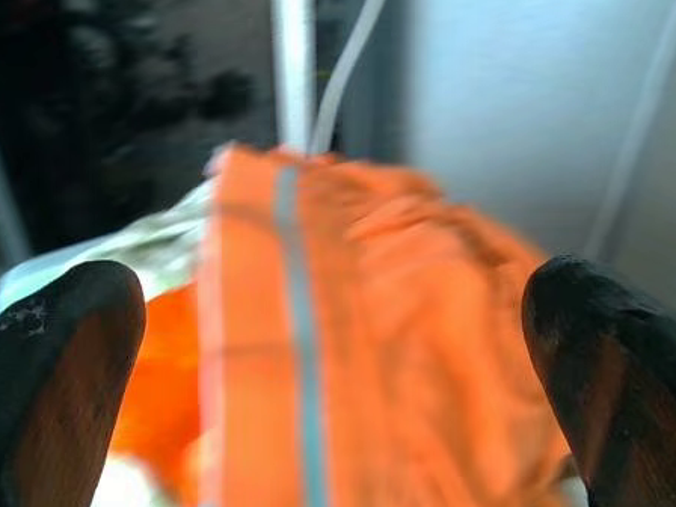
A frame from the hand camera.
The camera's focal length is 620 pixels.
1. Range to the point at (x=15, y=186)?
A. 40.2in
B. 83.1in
A. 40.2in
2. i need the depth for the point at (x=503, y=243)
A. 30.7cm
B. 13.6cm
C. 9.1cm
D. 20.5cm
A. 30.7cm
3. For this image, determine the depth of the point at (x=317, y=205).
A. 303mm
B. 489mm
A. 303mm
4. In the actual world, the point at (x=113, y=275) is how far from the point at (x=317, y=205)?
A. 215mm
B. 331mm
A. 215mm
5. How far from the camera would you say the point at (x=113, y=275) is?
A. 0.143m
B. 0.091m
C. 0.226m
B. 0.091m
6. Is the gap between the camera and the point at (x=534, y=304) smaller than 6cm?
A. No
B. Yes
A. No
